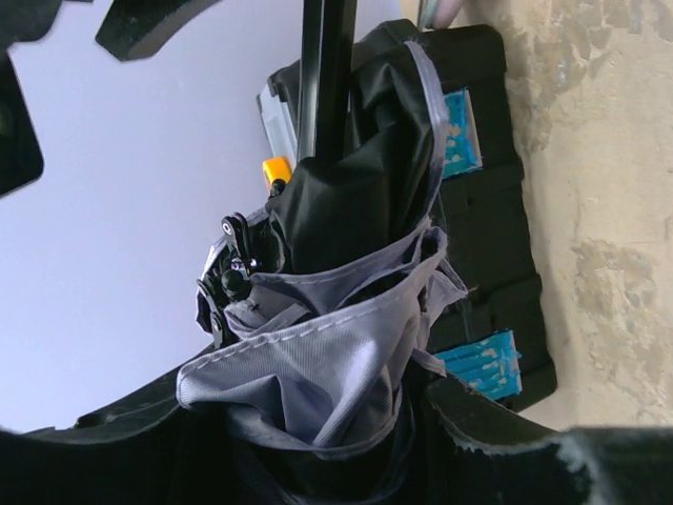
<question>I'm wondering how far the surface at column 513, row 358 is from the surface at column 345, row 375.</question>
<answer>0.38 m</answer>
<question>How far is the surface at column 477, row 172 from me, looking through this camera?</question>
<answer>0.40 m</answer>
<question>What's farther from the viewpoint: the surface at column 345, row 375 or the surface at column 513, row 358?</question>
<answer>The surface at column 513, row 358</answer>
<question>What depth does the camera see the surface at column 647, row 405 at?</question>
<answer>0.38 m</answer>
<question>How far is the surface at column 660, row 193 from where the picture was taken?</question>
<answer>0.31 m</answer>
<question>Okay, the surface at column 531, row 203 versus the surface at column 651, row 321: which one's closer to the camera?</question>
<answer>The surface at column 651, row 321</answer>
<question>What is the true 3D distance from the surface at column 647, row 405 to the surface at column 660, row 193?</question>
<answer>0.19 m</answer>
